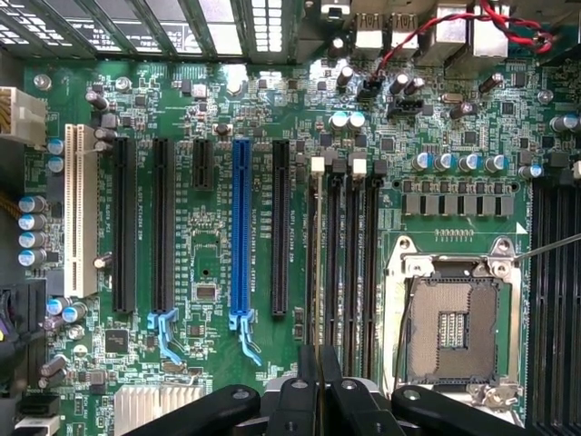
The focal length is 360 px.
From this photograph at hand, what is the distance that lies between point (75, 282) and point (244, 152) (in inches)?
4.21

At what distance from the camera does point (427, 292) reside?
0.641ft

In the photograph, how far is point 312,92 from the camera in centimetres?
19.3

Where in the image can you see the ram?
(314, 264)

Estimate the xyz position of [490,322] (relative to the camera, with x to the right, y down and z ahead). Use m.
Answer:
(0.111, 0.056, 0.196)

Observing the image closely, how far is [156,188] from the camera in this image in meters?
0.188

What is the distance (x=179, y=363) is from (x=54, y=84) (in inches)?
6.33

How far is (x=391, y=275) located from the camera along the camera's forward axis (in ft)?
0.640

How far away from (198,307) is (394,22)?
0.178m

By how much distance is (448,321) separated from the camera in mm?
196

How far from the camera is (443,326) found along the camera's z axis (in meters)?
0.196

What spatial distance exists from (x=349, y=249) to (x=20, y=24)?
186 mm

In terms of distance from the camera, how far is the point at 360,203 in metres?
0.194

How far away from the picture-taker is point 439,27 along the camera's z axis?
0.544ft

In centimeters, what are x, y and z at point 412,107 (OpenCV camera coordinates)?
(6.5, -6.0, 18.7)
